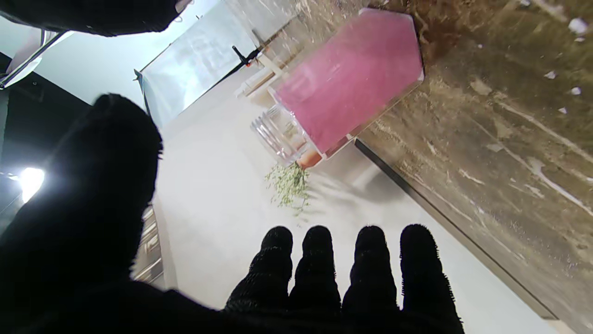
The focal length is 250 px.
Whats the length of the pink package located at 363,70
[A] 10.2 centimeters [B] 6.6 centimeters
[A]
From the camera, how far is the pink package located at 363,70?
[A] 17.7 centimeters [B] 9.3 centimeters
[A]
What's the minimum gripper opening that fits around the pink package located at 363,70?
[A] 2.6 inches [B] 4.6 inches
[A]
